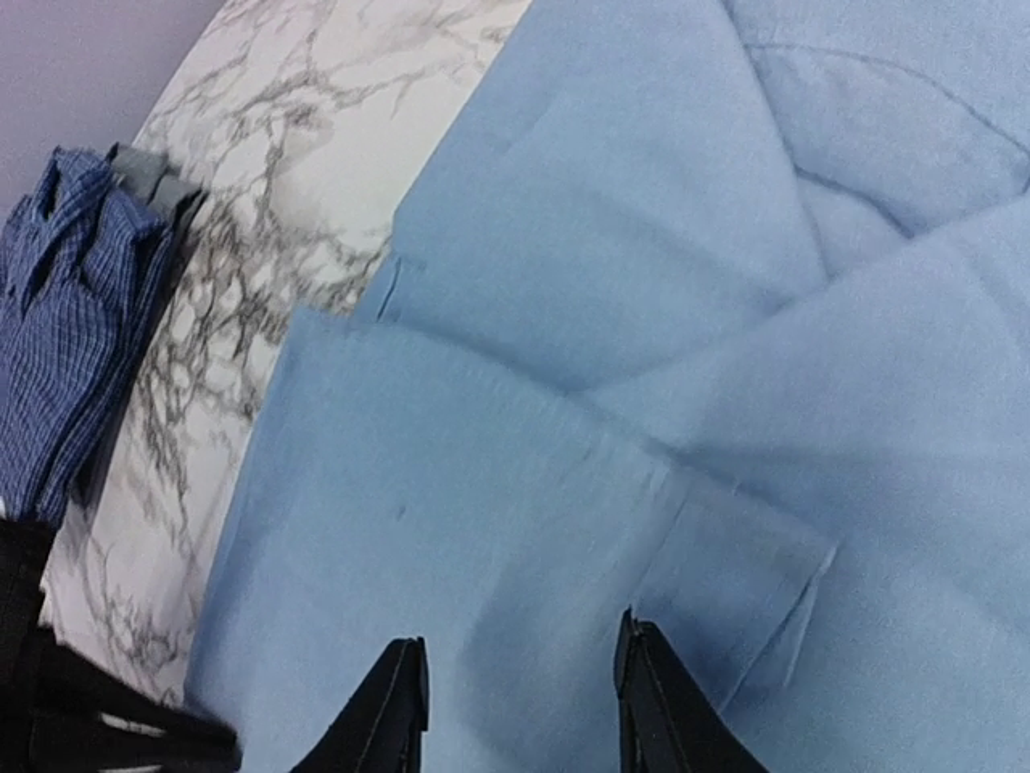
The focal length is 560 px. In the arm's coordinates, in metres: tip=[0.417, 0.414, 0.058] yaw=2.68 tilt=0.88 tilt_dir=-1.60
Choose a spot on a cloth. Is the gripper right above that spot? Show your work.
Cloth: at (427, 495)
Where the gripper would land: (562, 643)
Gap right in the image: about -0.039 m
Gap up in the image: about 0.038 m
Image right, in the arm's axes = (cos(yaw), sin(yaw)) = (cos(2.68), sin(2.68)) = (-0.895, 0.445)
Image up, in the arm's axes = (-sin(yaw), cos(yaw)) = (-0.445, -0.895)
Move = gap right * image right + gap up * image up = -0.039 * (-0.895, 0.445) + 0.038 * (-0.445, -0.895) = (0.018, -0.051) m
New position = tip + move = (0.417, 0.414) + (0.018, -0.051) = (0.435, 0.363) m
Length of the move = sqrt(0.018^2 + (-0.051)^2) = 0.054 m
Lined up (within 0.02 m)? 0.054 >= 0.02, so no
